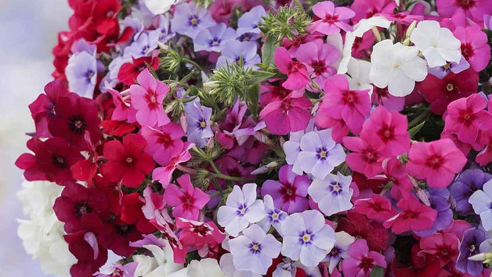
Distance (the magenta flower @ <148, 100>, the deep red flower @ <49, 161>) (m) ... 0.061
Distance (the spot at <215, 256>, the spot at <294, 109>) (m) ... 0.074
Distance (the spot at <459, 261>, the spot at <352, 138>) (m) ... 0.072
